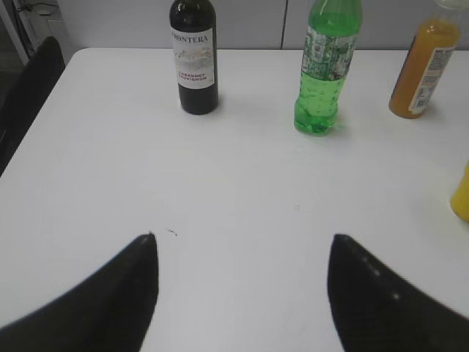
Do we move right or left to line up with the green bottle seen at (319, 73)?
Right.
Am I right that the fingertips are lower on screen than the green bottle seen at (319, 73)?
Yes.
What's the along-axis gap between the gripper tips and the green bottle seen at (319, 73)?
Around 14 in.
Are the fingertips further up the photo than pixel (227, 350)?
Yes.
